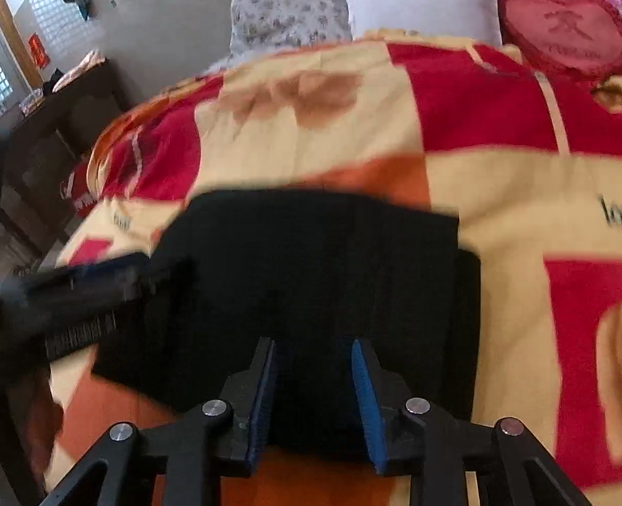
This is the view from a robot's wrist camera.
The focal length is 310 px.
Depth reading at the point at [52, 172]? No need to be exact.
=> Approx. 1678 millimeters
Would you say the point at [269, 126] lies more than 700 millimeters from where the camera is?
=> No
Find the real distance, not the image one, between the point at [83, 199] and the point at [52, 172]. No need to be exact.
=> Approx. 739 millimeters
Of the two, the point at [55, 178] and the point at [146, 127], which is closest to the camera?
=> The point at [146, 127]
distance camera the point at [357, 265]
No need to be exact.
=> Approx. 142 millimeters
